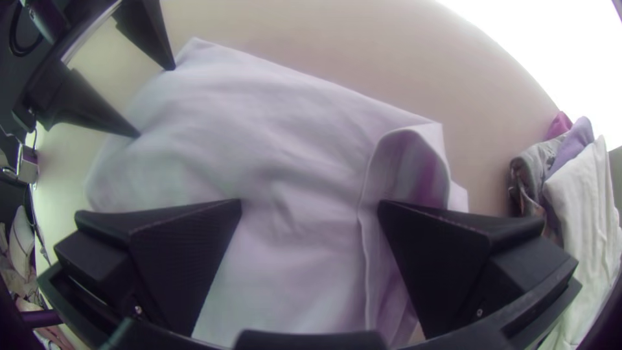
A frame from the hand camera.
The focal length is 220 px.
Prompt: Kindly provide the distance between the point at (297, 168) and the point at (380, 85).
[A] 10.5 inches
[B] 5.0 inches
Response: B

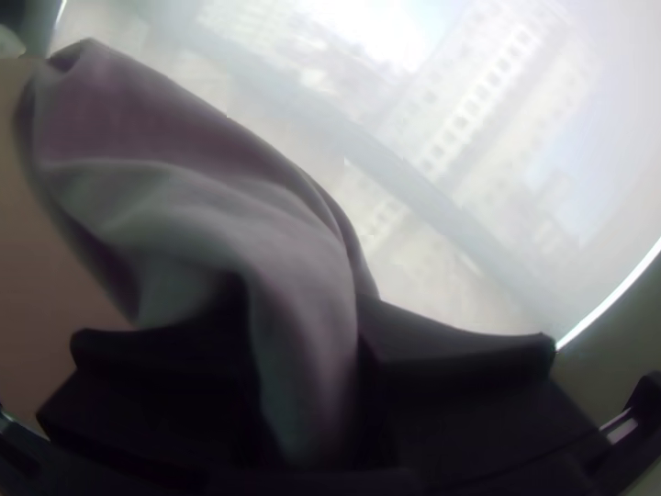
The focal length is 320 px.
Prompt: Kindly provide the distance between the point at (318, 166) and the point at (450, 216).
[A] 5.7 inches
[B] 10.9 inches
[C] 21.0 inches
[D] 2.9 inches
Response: B

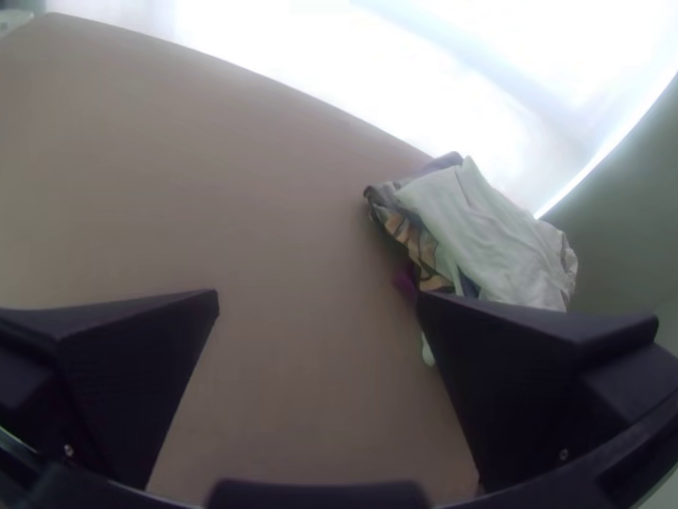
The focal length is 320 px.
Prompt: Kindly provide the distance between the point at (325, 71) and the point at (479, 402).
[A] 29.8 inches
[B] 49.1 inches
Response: A

